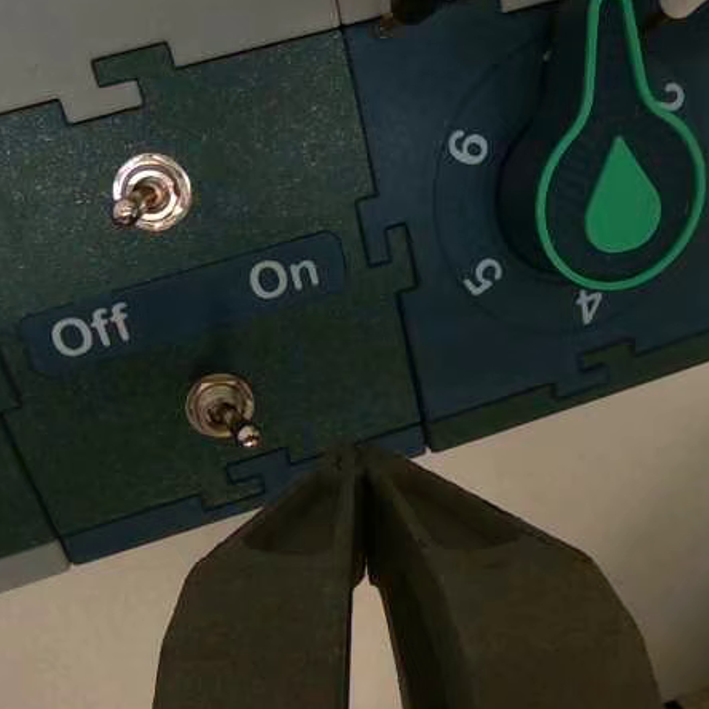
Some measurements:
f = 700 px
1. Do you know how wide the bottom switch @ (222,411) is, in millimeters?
17 mm
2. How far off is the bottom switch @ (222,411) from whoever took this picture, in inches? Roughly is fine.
7 in
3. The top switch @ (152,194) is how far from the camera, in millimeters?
152 mm
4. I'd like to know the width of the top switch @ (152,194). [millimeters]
18 mm
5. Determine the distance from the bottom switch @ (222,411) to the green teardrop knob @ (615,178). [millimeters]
105 mm
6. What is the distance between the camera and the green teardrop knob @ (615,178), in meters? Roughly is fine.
0.15 m
